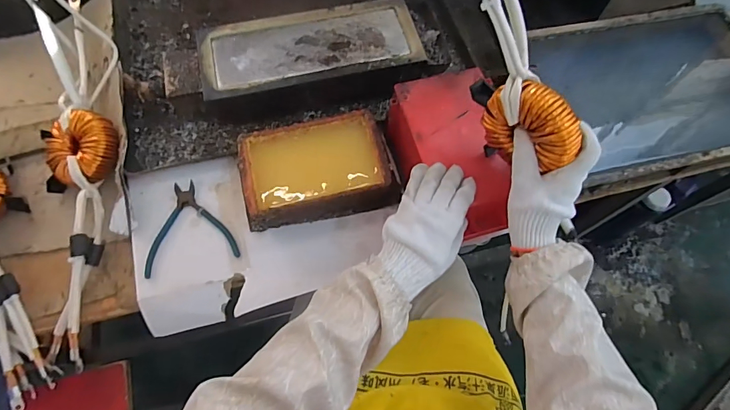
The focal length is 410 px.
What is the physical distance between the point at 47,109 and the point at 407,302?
28.01 inches

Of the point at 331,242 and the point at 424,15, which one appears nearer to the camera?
the point at 331,242

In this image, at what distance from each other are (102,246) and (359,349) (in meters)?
0.443

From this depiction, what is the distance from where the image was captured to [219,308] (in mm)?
579

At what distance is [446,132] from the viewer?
54.6 cm

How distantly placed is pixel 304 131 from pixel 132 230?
285 mm

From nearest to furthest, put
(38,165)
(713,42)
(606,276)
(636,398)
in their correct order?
(636,398)
(38,165)
(713,42)
(606,276)

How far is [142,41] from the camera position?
74.0 cm

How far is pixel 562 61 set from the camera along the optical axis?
0.699 metres

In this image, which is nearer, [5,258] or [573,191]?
[573,191]

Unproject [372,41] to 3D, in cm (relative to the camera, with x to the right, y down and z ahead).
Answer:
(1.3, -26.1, 64.5)

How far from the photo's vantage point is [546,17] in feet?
2.447

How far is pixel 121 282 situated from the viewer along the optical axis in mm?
602

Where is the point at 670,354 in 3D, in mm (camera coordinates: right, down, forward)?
(991, 482, 1288)

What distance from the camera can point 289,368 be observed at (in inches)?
14.94

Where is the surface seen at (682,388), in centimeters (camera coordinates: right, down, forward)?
(101.3, 58.6, 127.0)

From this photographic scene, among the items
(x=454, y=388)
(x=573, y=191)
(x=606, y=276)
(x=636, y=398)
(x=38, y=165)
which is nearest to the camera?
(x=636, y=398)

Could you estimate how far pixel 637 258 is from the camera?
141.5 cm

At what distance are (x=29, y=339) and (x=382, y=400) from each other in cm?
47.0

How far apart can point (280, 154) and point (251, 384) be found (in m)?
0.338

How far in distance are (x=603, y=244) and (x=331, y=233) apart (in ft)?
3.949

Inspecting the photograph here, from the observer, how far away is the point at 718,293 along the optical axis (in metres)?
1.394

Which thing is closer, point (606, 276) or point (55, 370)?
point (55, 370)
